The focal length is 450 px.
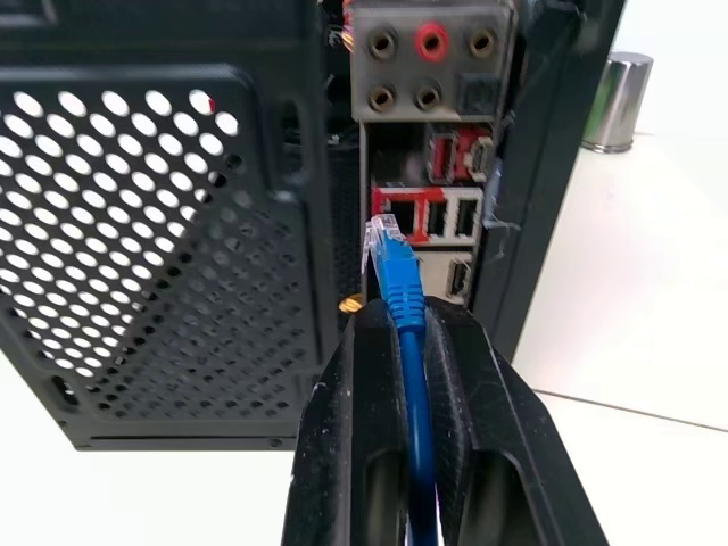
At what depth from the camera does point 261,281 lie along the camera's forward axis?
0.15 m

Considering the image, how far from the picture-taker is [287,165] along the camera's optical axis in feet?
0.41

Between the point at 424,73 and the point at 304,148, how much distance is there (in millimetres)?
36

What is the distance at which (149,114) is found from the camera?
0.11m

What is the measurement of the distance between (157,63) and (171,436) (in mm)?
161

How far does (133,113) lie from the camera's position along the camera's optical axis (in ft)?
0.37

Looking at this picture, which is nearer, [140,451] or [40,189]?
[40,189]

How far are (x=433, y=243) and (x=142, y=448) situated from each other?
0.17 m

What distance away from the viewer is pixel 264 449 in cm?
20.9

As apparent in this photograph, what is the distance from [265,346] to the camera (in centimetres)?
16.4

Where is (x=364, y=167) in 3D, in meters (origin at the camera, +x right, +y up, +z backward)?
(0.002, 0.031, -0.132)

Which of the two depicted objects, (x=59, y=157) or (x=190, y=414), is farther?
(x=190, y=414)

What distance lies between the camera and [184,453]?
0.689ft

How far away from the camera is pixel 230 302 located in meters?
0.15

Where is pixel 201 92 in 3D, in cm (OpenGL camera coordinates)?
(-3.8, 4.4, -10.9)

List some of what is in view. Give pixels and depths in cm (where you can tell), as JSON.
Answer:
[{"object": "port", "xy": [404, 213], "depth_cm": 13.6}, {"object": "cable", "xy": [400, 290]}]

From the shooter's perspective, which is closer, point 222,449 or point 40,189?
point 40,189

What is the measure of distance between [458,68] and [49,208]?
0.12 metres
